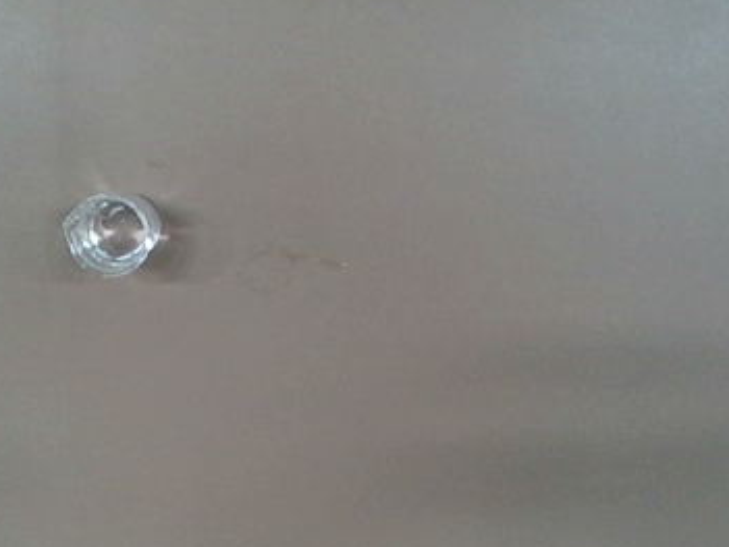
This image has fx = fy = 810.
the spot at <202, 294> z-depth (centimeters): 52.7
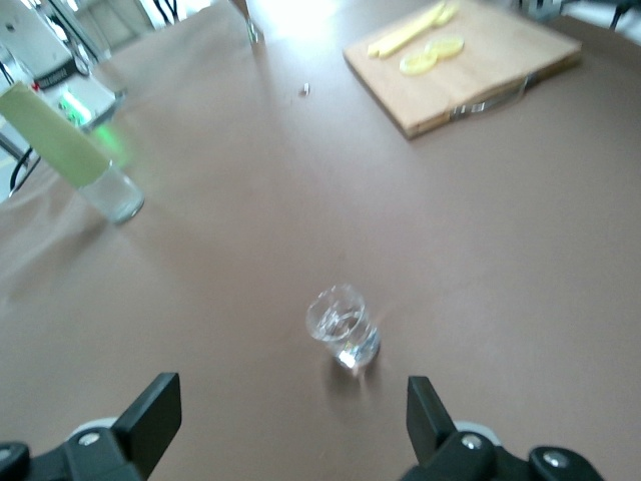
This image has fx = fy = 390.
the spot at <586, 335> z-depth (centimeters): 28.7
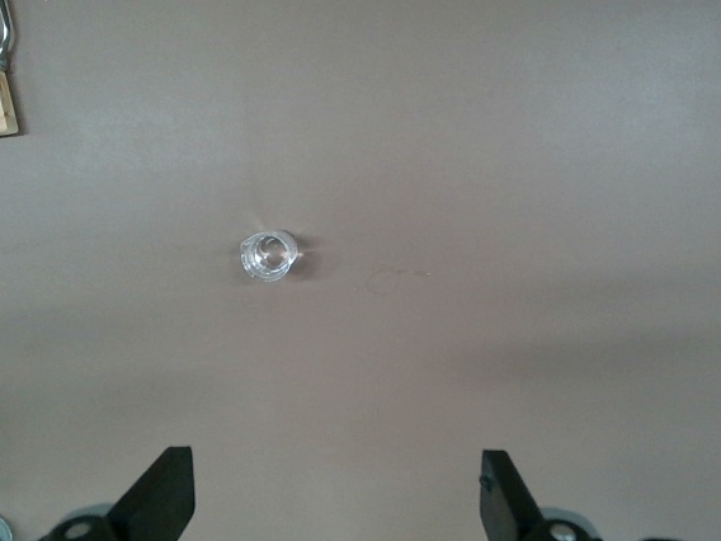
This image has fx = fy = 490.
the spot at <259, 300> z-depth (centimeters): 55.1
